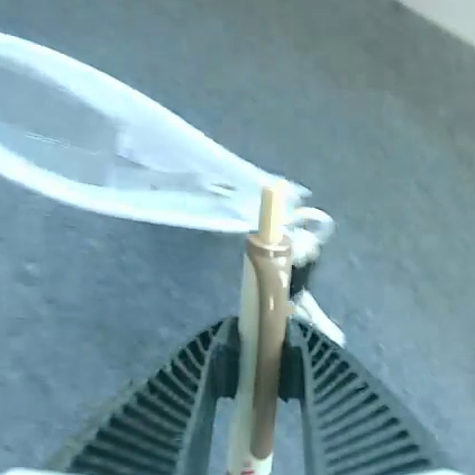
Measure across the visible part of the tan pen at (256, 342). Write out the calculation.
Real span ≈ 1.0 cm
Edge pixels: (241, 341), (282, 345)
Span in pixels = sqrt((282 - 241)^2 + (345 - 341)^2) = 41 px
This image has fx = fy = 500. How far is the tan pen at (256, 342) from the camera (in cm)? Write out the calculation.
Distance = focal length * real span / span in pixels = 500 * 1.0 / 41 = 12.2 cm
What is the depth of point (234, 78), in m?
0.411
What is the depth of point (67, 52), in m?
0.410
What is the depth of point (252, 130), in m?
0.390
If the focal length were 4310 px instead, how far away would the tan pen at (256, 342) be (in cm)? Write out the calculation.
Distance = focal length * real span / span in pixels = 4310 * 1.0 / 41 = 105.1 cm
